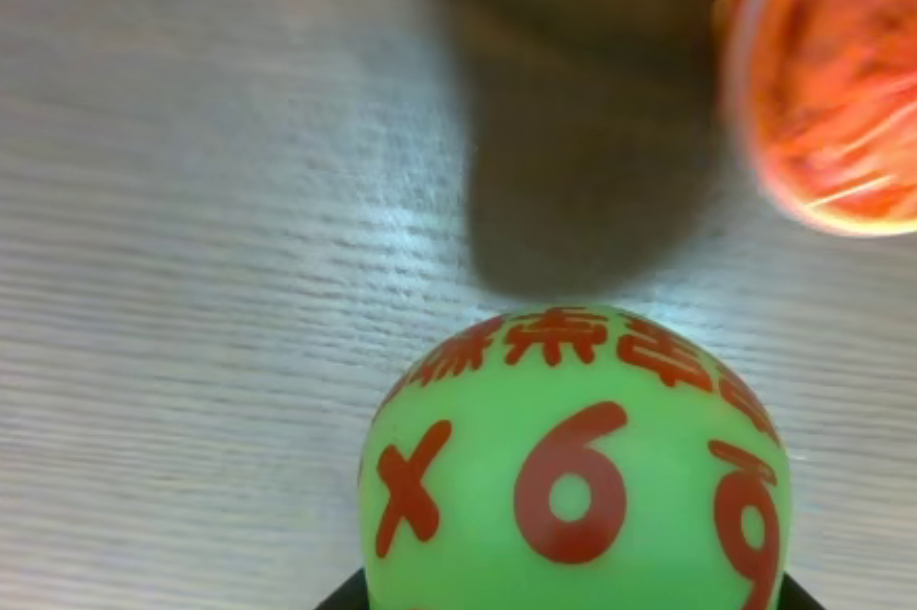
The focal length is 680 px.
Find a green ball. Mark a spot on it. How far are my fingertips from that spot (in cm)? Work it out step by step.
Where the fingertips would meet: pixel (552, 586), depth ≈ 9.5 cm
Green ball: pixel (577, 502), depth ≈ 6.6 cm
Ahead = object depth - fingertip depth = 6.6 - 9.5 = -2.9 cm
Right of the fingertips ≈ 0.3 cm
Down from the fingertips ≈ -1.9 cm
Straight-line distance = √(ahead² + right² + down²) = √((-2.9)² + 0.3² + (-1.9)²) = 3.5 cm
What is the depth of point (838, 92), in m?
0.09
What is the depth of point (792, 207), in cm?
10.1
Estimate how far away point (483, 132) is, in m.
0.12
